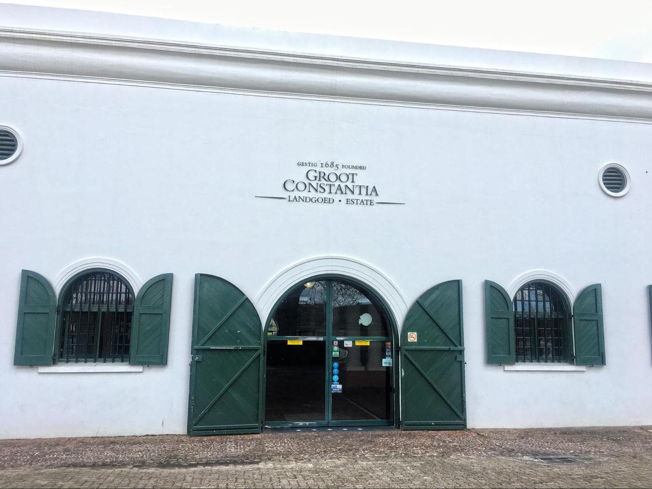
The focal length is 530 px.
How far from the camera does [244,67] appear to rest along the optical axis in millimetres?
8289

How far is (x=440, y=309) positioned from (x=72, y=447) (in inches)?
223

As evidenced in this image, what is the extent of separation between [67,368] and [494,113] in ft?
26.0

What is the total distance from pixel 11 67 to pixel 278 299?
5309 millimetres

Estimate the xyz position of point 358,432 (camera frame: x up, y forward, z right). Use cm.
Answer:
(-288, 802, 50)

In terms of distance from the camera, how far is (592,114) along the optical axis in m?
9.38

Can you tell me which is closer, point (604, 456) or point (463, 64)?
point (604, 456)

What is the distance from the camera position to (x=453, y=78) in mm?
8773

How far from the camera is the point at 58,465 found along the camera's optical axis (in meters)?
6.30

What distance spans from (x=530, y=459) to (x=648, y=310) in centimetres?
400

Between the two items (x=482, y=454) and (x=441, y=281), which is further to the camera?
(x=441, y=281)

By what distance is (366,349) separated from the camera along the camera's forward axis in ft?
27.8

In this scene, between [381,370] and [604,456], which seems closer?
[604,456]

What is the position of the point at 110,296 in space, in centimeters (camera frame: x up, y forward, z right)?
(-77, 783, -321)

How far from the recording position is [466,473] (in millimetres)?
6266

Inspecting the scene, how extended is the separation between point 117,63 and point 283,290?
4297 millimetres

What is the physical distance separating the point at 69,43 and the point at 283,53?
10.4 ft

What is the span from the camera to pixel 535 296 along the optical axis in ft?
29.3

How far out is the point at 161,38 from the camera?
820cm

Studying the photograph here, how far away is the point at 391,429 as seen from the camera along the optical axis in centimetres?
827

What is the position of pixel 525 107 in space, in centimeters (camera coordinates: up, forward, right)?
(238, 915, 347)
